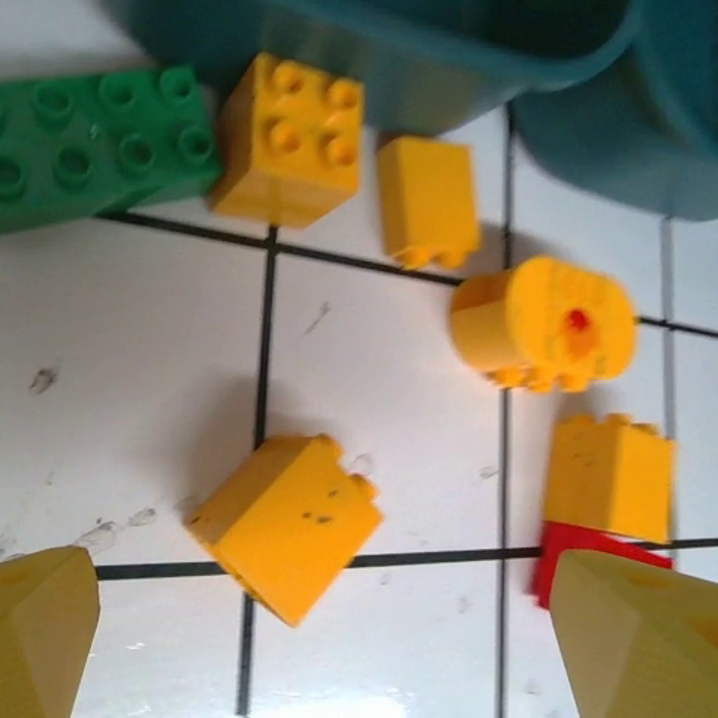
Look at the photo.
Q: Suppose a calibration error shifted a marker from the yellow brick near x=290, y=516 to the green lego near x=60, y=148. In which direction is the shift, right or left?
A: left
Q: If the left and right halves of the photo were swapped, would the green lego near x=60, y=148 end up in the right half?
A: yes
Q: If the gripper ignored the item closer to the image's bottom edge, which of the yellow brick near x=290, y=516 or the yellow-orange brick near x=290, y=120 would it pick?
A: the yellow-orange brick
